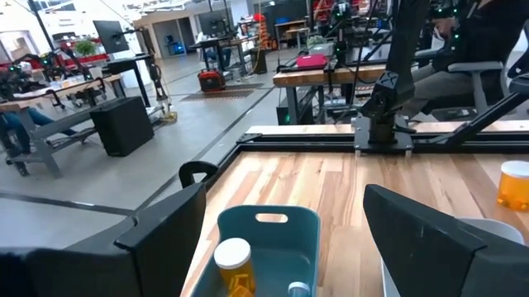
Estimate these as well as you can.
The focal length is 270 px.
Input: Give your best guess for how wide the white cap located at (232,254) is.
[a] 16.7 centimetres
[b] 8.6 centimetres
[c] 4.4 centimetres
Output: c
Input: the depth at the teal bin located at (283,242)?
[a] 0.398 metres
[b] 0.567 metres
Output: a
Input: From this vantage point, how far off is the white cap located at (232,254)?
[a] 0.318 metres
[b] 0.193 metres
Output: a
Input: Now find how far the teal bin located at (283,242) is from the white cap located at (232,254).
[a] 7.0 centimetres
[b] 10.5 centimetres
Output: b
